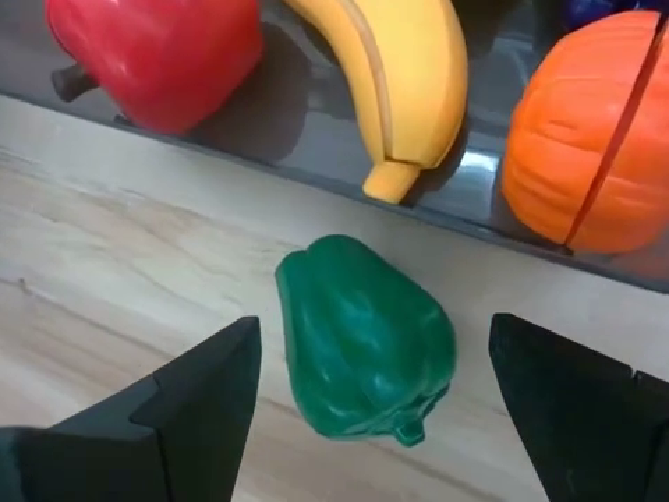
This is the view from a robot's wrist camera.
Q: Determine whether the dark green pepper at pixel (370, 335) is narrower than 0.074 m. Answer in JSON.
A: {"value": true}
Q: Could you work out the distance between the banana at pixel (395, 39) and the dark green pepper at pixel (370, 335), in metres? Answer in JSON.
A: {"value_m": 0.073}
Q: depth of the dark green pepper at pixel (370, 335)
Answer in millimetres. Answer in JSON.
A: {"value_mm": 105}
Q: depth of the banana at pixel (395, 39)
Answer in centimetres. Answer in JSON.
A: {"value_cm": 11.3}
